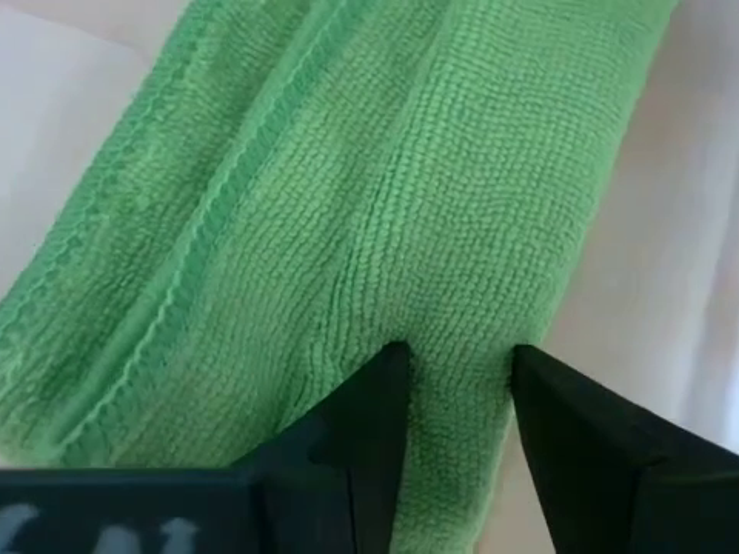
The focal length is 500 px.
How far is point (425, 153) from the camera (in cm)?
10.5
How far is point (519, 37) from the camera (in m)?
0.111
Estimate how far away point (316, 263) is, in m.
0.108
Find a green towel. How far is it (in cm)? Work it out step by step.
Position in the image: (331, 206)
Opposite edges: (107, 143), (553, 308)
Span in the image = √((553 − 107)² + (308 − 143)²) = 476 px
Actual span ≈ 10.4 cm
Depth = focal length × actual span ÷ span in the image = 500 × 10.4 ÷ 476 = 10.9 cm
